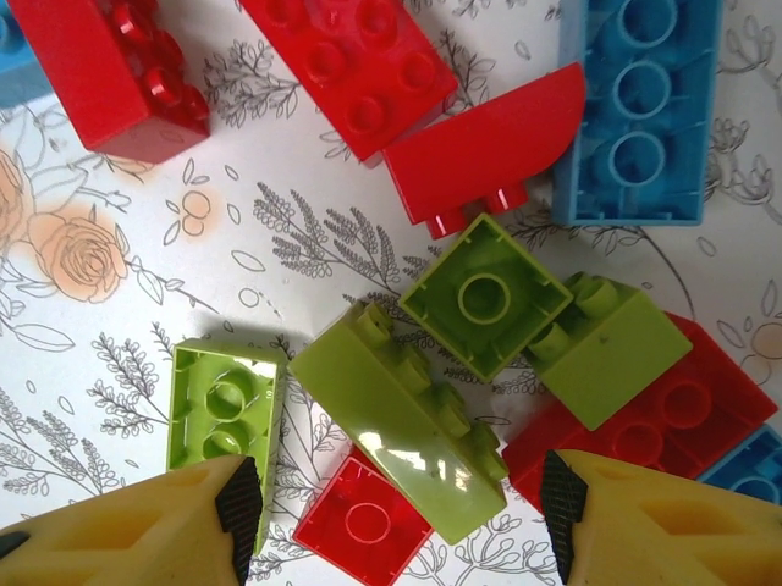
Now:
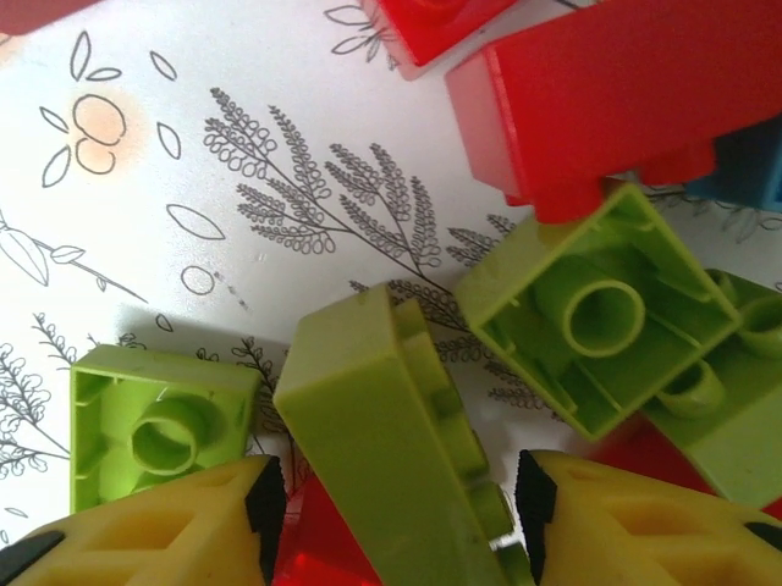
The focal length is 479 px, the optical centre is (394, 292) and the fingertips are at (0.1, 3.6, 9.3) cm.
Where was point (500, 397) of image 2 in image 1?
[452, 374]
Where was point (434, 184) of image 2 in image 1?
[392, 229]
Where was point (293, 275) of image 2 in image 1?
[306, 291]
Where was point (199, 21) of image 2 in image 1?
[251, 147]
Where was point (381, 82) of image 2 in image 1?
[354, 171]
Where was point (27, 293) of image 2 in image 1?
[150, 310]
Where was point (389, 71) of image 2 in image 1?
[358, 164]
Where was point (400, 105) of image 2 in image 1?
[365, 183]
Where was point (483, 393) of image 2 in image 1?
[439, 371]
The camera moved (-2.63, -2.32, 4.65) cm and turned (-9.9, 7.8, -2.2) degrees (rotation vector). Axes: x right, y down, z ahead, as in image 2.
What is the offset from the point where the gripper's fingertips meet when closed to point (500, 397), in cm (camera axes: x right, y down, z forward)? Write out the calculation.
In image 1: (452, 374)
Lens distortion: small
Corrected for the turn = (452, 374) rotated by (9.9, -7.8, 2.2) degrees = (384, 291)
Shift in x = 384 − 500 = -116 px
Pixels from centre = 384 − 394 = -10 px
Depth = (focal length × move right − pixels from centre × move ahead) ÷ shift = (479 × (-2.63) − (-10) × 4.65) ÷ (-116) = (-1259.77 − (-46.5)) ÷ (-116) = -1213.27 ÷ (-116) = 10.5 cm
Right of the camera = (x − centre x) × depth ÷ focal length = (500 − 394) × 10.5 ÷ 479 = 2.3 cm
Down from the camera = (y − centre y) × depth ÷ focal length = (397 − 292) × 10.5 ÷ 479 = 2.3 cm
From the fingertips = (right, down, depth) − fingertips = (2.3, 2.3, 10.5) − (0.1, 3.6, 9.3) = (2.2, -1.3, 1.2) cm
Between the fingers? maybe
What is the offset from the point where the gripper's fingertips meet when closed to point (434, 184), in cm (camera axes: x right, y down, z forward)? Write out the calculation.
In image 1: (392, 229)
Lens distortion: small
Corrected for the turn = (392, 229) rotated by (9.9, -7.8, 2.2) degrees = (329, 139)
Shift in x = 329 − 434 = -105 px
Pixels from centre = 329 − 394 = -65 px
Depth = (focal length × move right − pixels from centre × move ahead) ÷ shift = (479 × (-2.63) − (-65) × 4.65) ÷ (-105) = (-1259.77 − (-302.25)) ÷ (-105) = -957.52 ÷ (-105) = 9.1 cm
Right of the camera = (x − centre x) × depth ÷ focal length = (434 − 394) × 9.1 ÷ 479 = 0.8 cm
Down from the camera = (y − centre y) × depth ÷ focal length = (184 − 292) × 9.1 ÷ 479 = -2.1 cm
From the fingertips = (right, down, depth) − fingertips = (0.8, -2.1, 9.1) − (0.1, 3.6, 9.3) = (0.7, -5.7, -0.2) cm
Between the fingers? no
